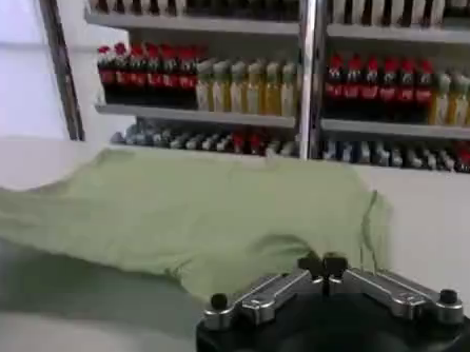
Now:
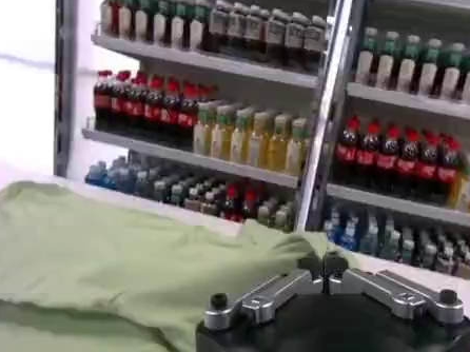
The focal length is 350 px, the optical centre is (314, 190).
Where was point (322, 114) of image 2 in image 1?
[308, 57]
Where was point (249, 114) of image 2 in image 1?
[242, 67]
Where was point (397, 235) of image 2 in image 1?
[387, 155]
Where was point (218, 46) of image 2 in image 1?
[203, 8]
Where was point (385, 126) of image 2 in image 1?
[365, 60]
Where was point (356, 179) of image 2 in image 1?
[346, 111]
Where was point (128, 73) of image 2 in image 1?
[122, 45]
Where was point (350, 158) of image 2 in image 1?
[338, 94]
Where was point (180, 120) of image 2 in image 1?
[182, 83]
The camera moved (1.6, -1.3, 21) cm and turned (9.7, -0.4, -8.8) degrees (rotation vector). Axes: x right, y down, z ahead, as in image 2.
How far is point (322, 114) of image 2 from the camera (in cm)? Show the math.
Same point in image 1: (308, 57)
Lens distortion: small
With the camera's turn undone = (308, 57) rotated by (-9.7, 0.4, 8.8) degrees = (326, 122)
Parallax in y = 122 - 114 = 8 px, too small to triangulate
Depth ≈ 112.7 cm
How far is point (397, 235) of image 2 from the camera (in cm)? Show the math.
Same point in image 1: (387, 155)
Lens distortion: small
With the camera's turn undone = (387, 155) rotated by (-9.7, 0.4, 8.8) degrees = (390, 226)
Parallax in y = 226 - 235 = -9 px, too small to triangulate
Depth ≈ 127.9 cm
